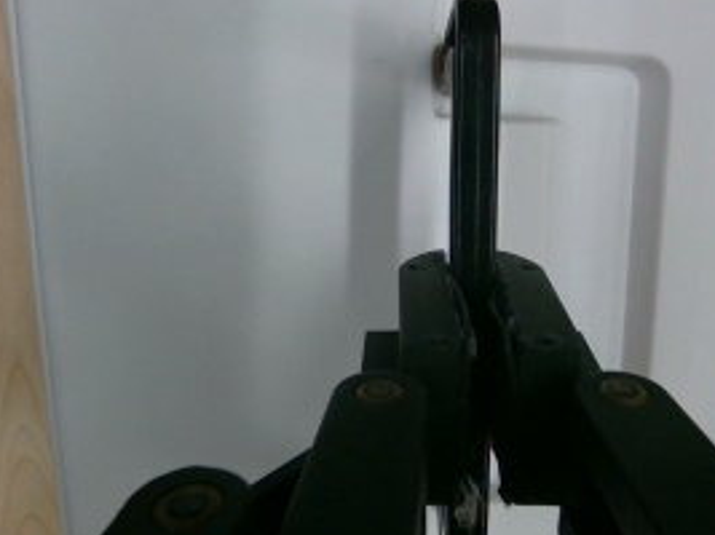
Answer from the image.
Tell me how far into the scene the black carry handle at [472, 124] sits, measured from the camera.
Answer: 3.6 inches.
Tell me how far into the scene pixel [204, 482] sits, measured from the camera.
Answer: 2.5 inches.
Tell me how far into the scene pixel [14, 266] sits, measured from the camera.
Answer: 10.7 inches.
Tell me how far into the scene pixel [17, 426] sits, measured from the camera.
Answer: 11.1 inches.
Tell me how far into the scene pixel [684, 522] sits, measured from the camera.
Answer: 2.0 inches.
Tell me how far into the scene pixel [598, 453] sits, measured from the camera.
Answer: 2.5 inches.
the depth at pixel [4, 498]?
Answer: 11.3 inches.
